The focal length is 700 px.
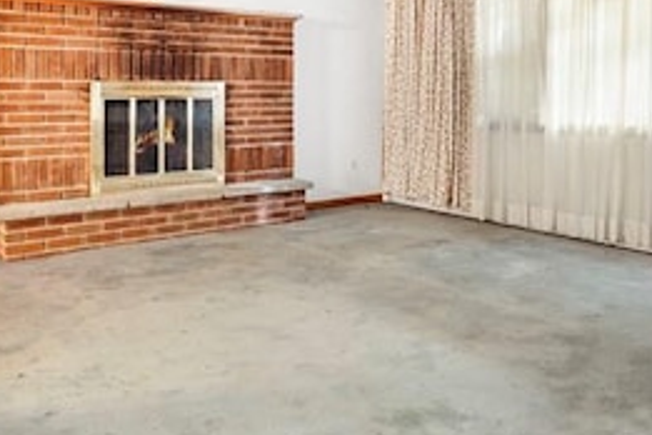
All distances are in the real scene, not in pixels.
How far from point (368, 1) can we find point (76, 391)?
16.4ft

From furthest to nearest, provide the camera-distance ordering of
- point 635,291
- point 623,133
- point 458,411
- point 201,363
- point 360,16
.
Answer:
point 360,16
point 623,133
point 635,291
point 201,363
point 458,411

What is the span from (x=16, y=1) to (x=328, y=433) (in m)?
4.12

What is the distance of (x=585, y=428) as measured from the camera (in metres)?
2.31

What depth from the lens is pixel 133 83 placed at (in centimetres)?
565

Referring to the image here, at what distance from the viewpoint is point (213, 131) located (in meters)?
6.06

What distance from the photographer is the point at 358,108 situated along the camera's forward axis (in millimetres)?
6977

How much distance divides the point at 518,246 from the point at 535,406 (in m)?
2.59

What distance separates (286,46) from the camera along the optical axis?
6.31m

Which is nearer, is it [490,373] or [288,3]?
[490,373]

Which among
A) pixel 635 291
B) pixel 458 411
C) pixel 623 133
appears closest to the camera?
pixel 458 411

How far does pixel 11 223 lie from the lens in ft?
16.7

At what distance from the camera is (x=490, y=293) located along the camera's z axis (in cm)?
386

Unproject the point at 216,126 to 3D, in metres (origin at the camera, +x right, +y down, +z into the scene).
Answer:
(-0.87, -0.79, 6.06)

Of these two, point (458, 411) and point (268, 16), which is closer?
point (458, 411)

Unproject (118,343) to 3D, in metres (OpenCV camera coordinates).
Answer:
(-0.86, 0.51, 3.38)

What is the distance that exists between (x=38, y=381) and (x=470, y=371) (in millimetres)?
1641

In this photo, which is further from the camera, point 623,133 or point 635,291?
point 623,133

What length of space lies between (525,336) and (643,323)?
60 centimetres

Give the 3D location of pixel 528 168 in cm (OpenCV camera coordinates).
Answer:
(167, -40, 556)

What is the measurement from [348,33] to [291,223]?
2044mm

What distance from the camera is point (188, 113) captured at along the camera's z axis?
19.5 feet

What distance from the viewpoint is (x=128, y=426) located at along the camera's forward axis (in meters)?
2.58
